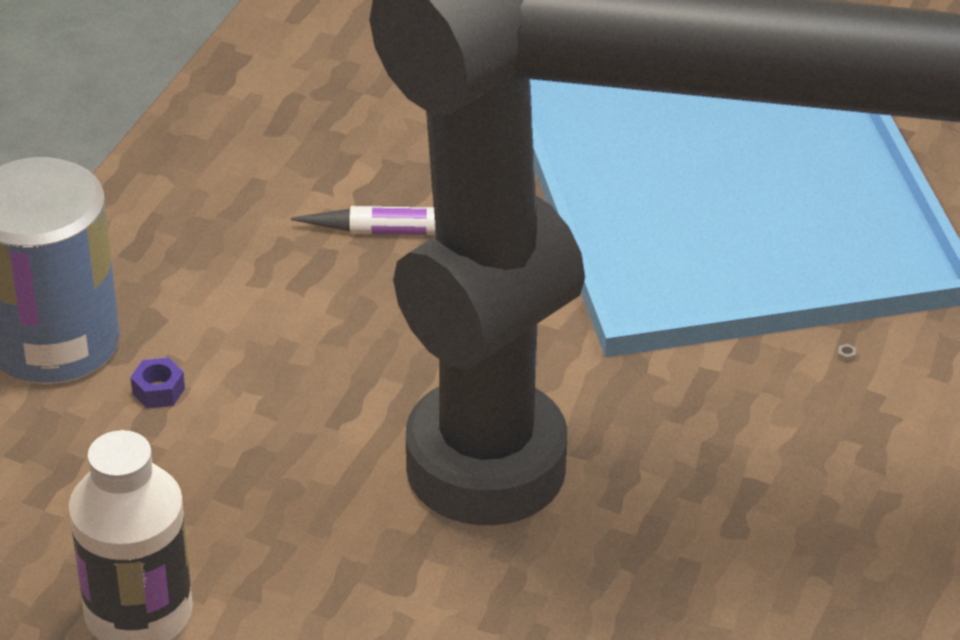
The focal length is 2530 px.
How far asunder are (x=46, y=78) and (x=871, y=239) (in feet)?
4.47

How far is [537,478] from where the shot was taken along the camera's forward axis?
1.33 m

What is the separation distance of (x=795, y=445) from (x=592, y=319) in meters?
0.15

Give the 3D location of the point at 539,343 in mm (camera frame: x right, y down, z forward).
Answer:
(34, 13, 1448)

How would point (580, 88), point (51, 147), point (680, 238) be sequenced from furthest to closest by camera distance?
point (51, 147), point (580, 88), point (680, 238)

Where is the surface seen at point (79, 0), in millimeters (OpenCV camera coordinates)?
(-439, -350, 2774)

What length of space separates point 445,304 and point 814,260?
0.33 metres

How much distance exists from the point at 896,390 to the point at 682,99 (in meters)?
0.28

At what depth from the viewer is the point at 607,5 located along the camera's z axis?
1.16 meters

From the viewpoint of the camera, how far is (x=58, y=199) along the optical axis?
4.483 feet

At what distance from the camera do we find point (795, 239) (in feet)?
4.96

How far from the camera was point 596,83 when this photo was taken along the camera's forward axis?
3.871ft

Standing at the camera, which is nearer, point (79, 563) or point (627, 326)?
point (79, 563)

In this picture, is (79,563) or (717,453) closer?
(79,563)

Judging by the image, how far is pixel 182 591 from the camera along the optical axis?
1.27m

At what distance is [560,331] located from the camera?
1456mm

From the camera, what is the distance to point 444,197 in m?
1.23
